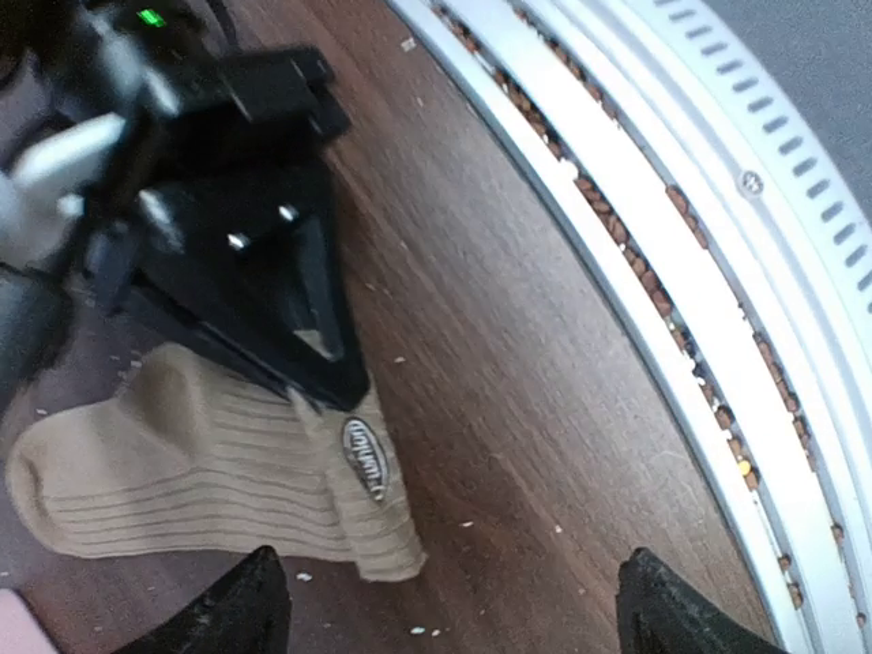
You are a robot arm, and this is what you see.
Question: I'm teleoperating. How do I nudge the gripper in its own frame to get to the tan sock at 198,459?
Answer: left by 108 mm, then down by 30 mm, then forward by 71 mm

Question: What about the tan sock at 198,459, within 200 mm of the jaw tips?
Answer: yes

